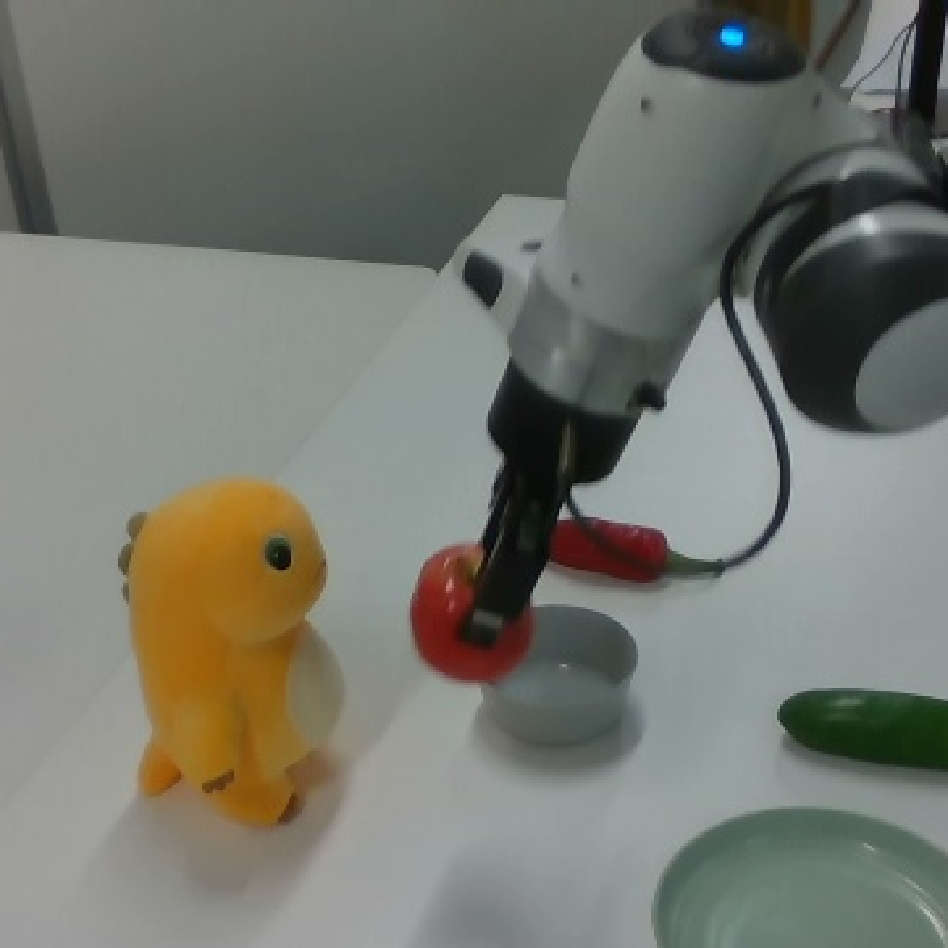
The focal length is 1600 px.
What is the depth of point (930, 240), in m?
0.682
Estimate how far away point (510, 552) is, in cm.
81.8
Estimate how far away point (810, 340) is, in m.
0.694
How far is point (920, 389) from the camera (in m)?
0.691
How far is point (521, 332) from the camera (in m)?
0.787
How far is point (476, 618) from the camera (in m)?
0.880
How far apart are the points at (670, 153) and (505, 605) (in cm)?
25.9
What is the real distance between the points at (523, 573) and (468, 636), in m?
0.076
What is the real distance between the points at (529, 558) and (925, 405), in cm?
21.2
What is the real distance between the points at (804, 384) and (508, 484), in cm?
19.3
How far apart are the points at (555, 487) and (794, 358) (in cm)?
16.0
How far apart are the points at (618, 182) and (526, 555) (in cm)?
19.6
